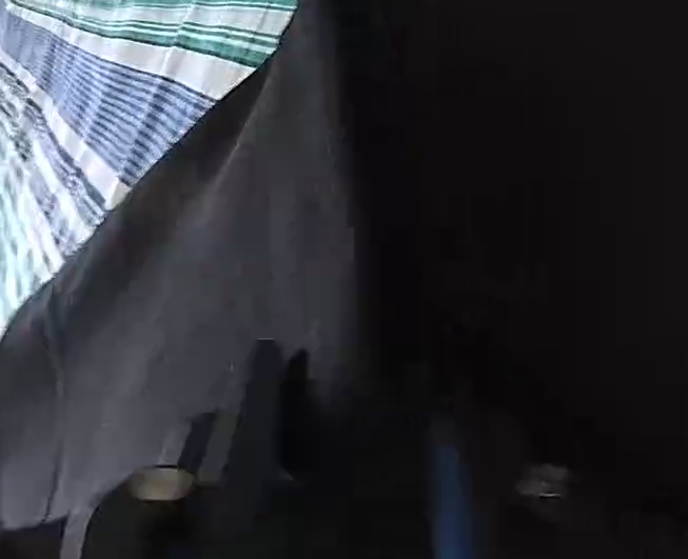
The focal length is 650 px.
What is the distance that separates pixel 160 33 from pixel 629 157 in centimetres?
27.4

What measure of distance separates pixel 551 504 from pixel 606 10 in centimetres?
8.6

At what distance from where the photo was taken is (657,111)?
98 mm

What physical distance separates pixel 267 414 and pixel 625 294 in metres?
0.060

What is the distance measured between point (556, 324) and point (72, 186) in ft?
1.104

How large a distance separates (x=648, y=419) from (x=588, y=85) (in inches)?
2.34

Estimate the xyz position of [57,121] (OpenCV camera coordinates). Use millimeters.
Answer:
(-222, -117, 454)

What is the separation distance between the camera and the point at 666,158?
97mm

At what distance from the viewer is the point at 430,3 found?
137 mm

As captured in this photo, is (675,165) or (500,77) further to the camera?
(500,77)

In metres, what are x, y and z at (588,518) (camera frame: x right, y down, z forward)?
(0.028, 0.029, 0.069)

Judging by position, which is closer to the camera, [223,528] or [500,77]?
[223,528]

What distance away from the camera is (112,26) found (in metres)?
0.396

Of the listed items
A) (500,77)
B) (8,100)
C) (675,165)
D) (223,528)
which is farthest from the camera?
(8,100)

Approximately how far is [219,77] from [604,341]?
17.9 cm

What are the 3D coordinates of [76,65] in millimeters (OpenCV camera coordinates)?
(-212, -163, 460)

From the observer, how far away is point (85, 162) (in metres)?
0.359

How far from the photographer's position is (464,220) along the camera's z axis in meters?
0.126

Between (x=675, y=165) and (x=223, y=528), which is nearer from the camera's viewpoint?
(x=223, y=528)

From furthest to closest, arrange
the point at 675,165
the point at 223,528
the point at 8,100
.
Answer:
the point at 8,100
the point at 675,165
the point at 223,528

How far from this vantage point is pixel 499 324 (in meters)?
0.118

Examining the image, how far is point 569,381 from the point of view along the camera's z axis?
0.106 metres

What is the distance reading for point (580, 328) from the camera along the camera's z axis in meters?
0.106
